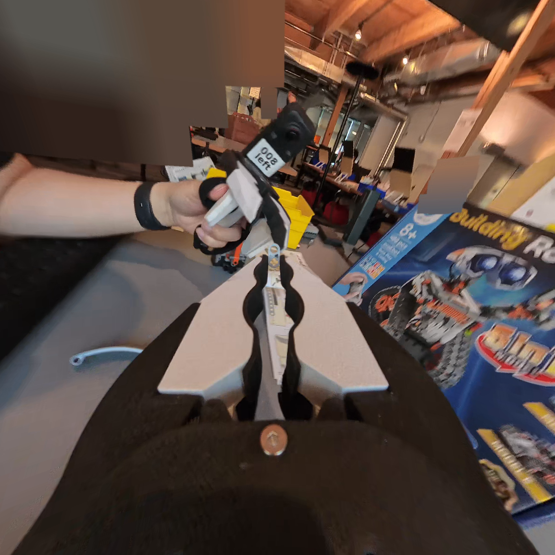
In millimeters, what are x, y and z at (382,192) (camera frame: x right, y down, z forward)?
(1241, -1012, 2758)

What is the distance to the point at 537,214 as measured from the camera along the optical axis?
311 millimetres

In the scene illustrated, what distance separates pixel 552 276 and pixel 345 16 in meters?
5.978

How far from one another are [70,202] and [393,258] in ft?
1.470

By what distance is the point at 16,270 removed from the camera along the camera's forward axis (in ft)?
0.817

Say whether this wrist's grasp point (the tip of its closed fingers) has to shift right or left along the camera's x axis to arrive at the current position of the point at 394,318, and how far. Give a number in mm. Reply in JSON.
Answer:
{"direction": "right", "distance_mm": 158}

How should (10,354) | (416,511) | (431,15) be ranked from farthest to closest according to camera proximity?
(431,15)
(10,354)
(416,511)

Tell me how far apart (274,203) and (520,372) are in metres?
0.274

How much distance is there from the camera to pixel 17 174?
0.289m

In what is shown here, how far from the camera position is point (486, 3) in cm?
218.4

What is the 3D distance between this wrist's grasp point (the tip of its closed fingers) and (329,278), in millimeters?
384

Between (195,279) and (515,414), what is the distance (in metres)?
0.387

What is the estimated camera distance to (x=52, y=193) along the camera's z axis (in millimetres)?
290

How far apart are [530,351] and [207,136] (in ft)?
7.087

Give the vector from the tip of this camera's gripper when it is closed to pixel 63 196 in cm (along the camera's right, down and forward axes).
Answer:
(-26.7, -8.8, 13.9)

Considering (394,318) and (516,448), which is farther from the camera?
(394,318)

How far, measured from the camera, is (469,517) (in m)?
0.040

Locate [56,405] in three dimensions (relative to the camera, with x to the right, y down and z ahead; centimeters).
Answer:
(-16.8, 9.8, 17.7)

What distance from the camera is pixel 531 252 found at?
236 millimetres

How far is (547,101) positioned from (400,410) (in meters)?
7.544

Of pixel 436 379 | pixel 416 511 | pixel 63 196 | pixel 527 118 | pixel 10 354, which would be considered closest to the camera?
pixel 416 511

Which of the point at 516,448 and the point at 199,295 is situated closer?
the point at 516,448

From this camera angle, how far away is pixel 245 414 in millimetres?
215

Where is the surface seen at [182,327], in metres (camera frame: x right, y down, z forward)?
(-0.034, 0.018, 0.084)

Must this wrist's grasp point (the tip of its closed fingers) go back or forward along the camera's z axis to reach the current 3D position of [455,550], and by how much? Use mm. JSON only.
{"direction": "back", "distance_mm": 116}

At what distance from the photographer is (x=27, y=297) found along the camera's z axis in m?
0.226
